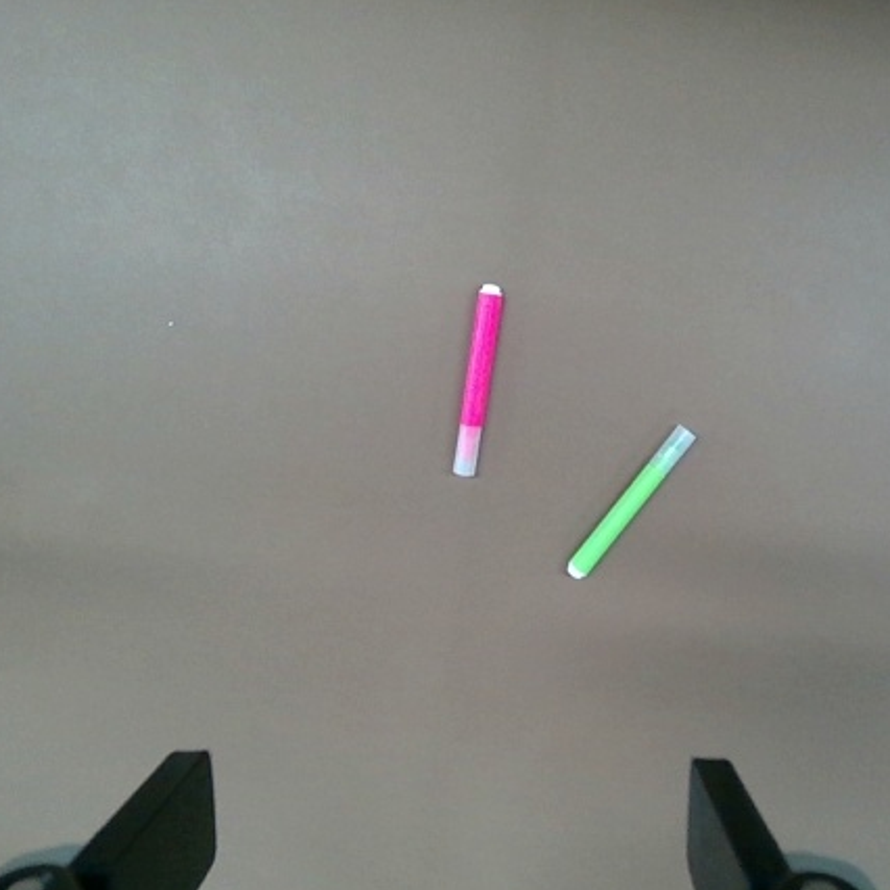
Q: Straight-line distance, gripper fingertips to the magenta pen?
A: 41.6 cm
